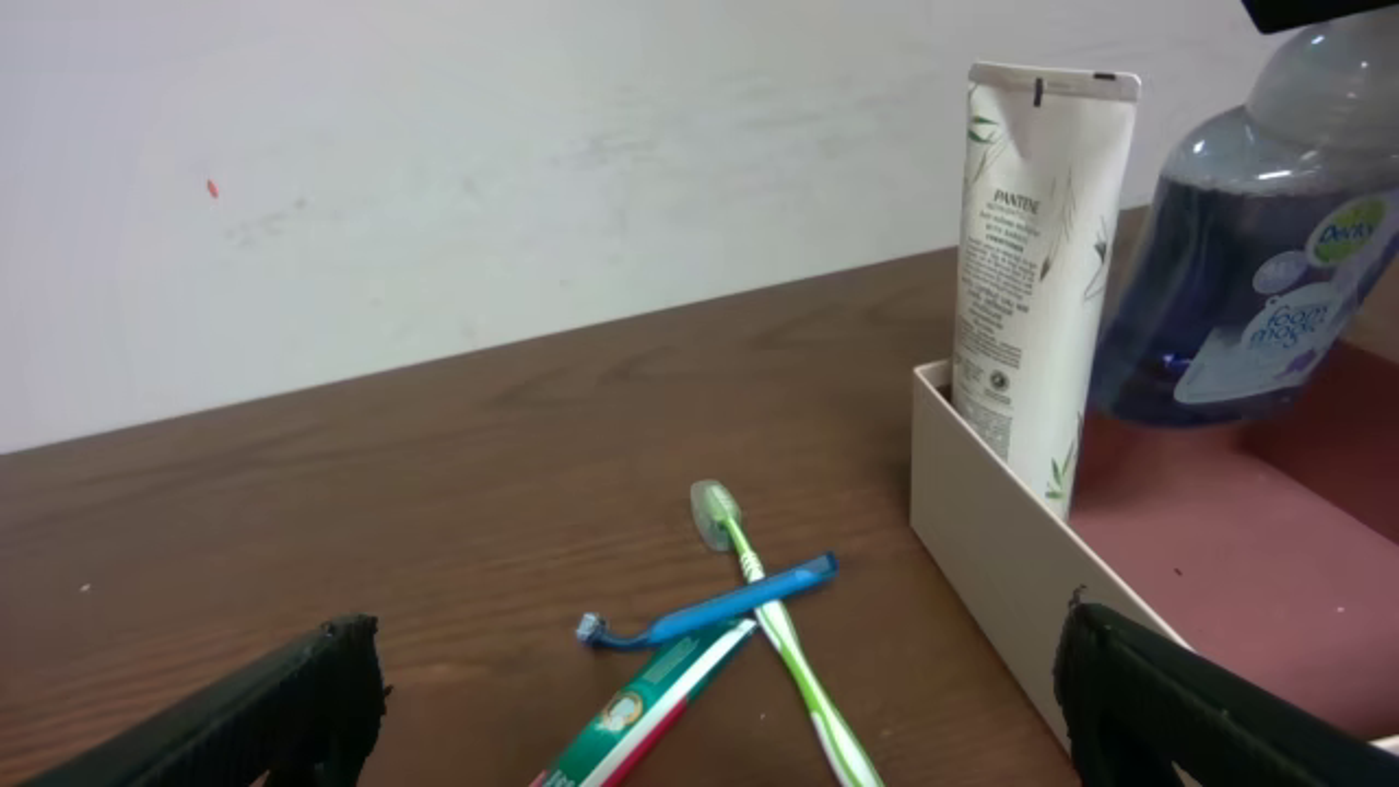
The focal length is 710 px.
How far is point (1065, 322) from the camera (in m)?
0.237
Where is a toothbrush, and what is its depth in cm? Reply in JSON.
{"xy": [715, 512], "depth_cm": 36.5}
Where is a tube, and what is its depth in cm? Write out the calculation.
Location: (1052, 116)
Endpoints: (992, 452), (1056, 70)
Apparent span = √((1056 - 992)² + (452 - 70)²) = 387 px
True span ≈ 13.3 cm
Depth = focal length · true span / apparent span = 710 · 13.3 / 387 = 24.4 cm
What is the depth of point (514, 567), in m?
0.374
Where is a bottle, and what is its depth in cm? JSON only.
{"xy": [1271, 241], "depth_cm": 21.1}
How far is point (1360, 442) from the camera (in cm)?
31.1
